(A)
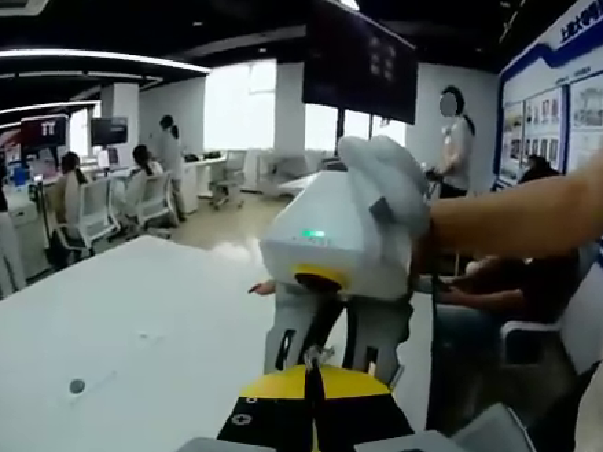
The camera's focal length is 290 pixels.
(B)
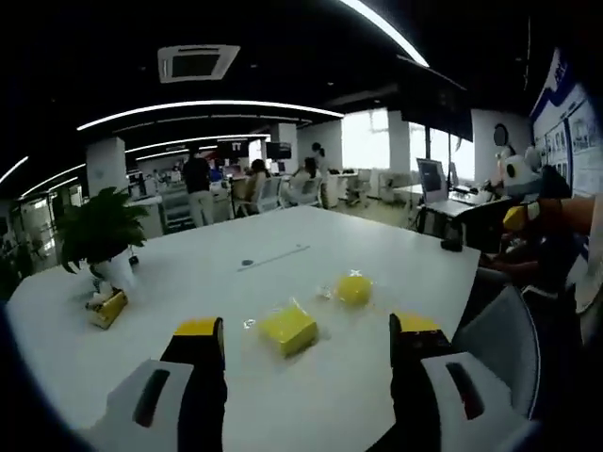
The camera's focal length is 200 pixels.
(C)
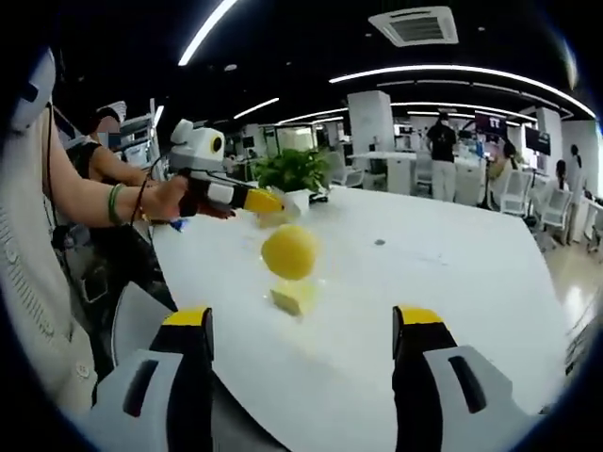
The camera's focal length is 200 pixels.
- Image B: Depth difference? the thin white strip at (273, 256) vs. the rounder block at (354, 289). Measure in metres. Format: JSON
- {"answer_m": 0.25}
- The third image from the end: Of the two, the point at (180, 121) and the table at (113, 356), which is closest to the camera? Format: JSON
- {"answer": "table at (113, 356)"}
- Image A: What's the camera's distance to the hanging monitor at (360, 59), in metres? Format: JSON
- {"answer_m": 0.81}
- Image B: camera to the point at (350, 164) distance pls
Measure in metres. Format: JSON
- {"answer_m": 5.69}
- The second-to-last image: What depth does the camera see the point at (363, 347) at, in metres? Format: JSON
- {"answer_m": 0.30}
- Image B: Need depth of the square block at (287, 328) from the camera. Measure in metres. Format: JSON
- {"answer_m": 0.32}
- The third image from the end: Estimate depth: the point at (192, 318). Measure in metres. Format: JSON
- {"answer_m": 0.66}
